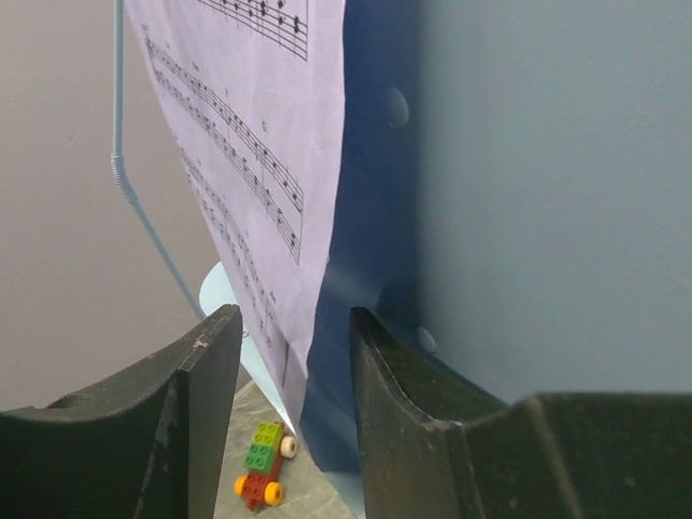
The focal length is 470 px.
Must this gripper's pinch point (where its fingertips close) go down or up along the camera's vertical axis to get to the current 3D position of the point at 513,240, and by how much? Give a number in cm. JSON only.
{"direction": "up", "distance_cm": 2.1}

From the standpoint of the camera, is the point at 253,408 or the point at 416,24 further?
the point at 253,408

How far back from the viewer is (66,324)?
0.566 meters

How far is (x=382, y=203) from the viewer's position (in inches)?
3.98

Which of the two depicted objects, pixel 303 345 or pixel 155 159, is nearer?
pixel 303 345

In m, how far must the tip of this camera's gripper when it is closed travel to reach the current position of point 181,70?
0.115

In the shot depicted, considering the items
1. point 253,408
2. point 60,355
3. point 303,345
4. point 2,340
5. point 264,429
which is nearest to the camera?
point 303,345

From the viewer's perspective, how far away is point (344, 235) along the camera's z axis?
114 millimetres

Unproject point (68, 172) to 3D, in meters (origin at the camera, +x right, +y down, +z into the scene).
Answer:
(-0.317, -0.099, 0.509)

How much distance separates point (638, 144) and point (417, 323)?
0.073 meters

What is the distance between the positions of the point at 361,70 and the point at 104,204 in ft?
1.809

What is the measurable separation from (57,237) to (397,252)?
54.6 cm

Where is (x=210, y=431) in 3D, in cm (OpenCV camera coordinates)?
(-3.0, 3.8, 10.1)

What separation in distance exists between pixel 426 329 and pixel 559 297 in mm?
46

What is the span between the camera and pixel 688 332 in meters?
0.061

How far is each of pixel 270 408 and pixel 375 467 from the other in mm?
686

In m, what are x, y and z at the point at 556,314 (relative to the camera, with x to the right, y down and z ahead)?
(0.034, 0.009, 0.078)

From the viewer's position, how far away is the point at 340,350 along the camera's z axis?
13.4 centimetres

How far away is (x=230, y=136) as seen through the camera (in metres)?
0.157

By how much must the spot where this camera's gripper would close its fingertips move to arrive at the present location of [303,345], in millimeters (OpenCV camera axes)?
(5, 6, -17)

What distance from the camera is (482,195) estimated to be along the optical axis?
79 millimetres

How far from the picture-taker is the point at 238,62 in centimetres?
12.8

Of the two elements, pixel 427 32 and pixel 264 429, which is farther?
pixel 264 429

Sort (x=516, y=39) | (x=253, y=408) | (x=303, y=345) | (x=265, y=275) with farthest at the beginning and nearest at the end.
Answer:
(x=253, y=408), (x=265, y=275), (x=303, y=345), (x=516, y=39)

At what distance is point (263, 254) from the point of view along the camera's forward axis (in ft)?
0.507

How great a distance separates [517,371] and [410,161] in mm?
47

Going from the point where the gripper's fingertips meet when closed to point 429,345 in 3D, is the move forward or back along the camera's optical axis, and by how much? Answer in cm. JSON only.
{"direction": "back", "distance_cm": 2.6}
